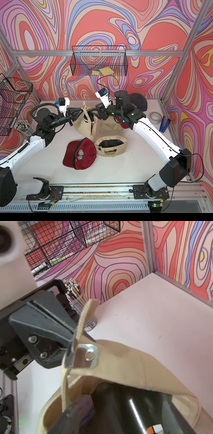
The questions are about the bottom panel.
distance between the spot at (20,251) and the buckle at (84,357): 10.4 centimeters
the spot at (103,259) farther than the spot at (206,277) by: 14.7 centimeters
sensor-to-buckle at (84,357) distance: 11.8 centimeters
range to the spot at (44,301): 16.5 centimeters
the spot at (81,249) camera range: 49.3 centimeters
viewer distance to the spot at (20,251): 14.4 centimeters
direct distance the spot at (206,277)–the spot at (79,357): 59.5 centimeters
